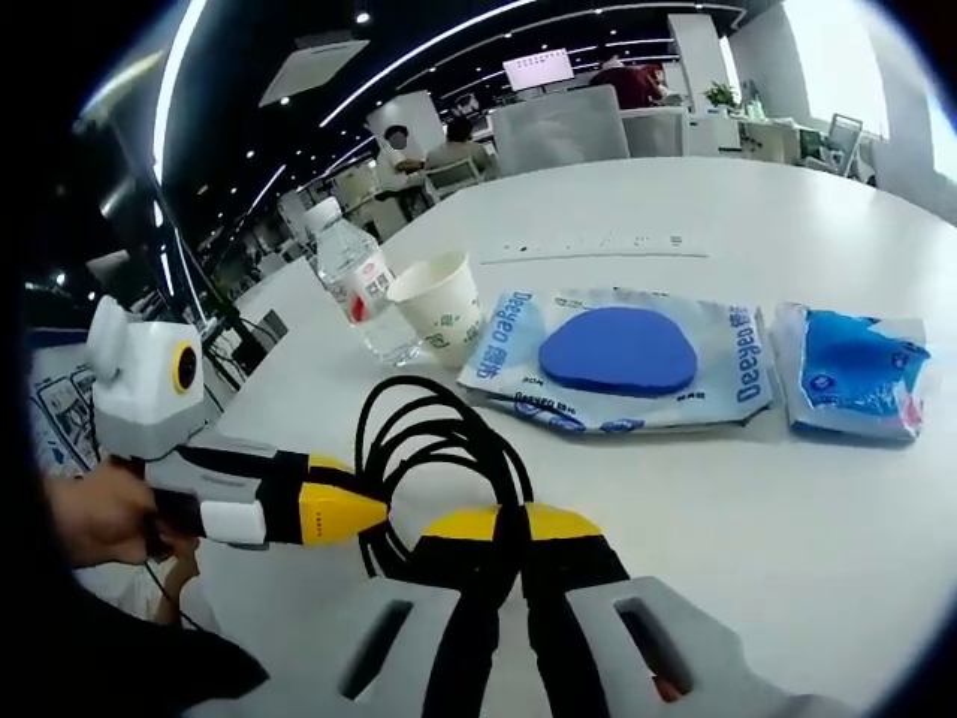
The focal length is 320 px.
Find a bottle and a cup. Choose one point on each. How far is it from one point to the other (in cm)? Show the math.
Bottle: at (350, 265), depth ~ 24.4 cm
Cup: at (437, 292), depth ~ 23.0 cm
Offset in the image plane ~ 9.0 cm
Depth offset = 24.4 - 23.0 = 1.4 cm
Straight-line distance = sqrt(offset in the image plane**2 + depth offset**2) = sqrt(9.0**2 + 1.4**2) = 9.1 cm
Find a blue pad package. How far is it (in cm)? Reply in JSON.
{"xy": [613, 350], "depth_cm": 21.5}
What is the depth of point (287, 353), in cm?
48.4
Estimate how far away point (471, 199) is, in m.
0.814
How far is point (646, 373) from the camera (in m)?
0.193
